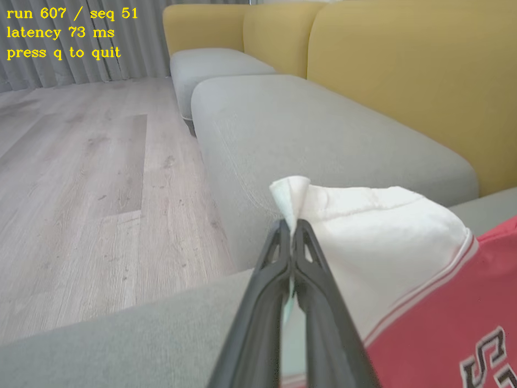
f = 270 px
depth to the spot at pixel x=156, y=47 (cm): 294
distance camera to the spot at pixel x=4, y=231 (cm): 97
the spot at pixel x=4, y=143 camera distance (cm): 165
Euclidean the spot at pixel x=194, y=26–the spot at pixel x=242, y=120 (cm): 193
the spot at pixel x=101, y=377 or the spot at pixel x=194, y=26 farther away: spot at pixel x=194, y=26
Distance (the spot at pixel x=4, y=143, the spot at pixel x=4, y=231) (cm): 98
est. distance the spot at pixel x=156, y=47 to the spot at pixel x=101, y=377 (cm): 331
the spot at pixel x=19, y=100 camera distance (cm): 245
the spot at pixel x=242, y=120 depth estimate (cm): 77
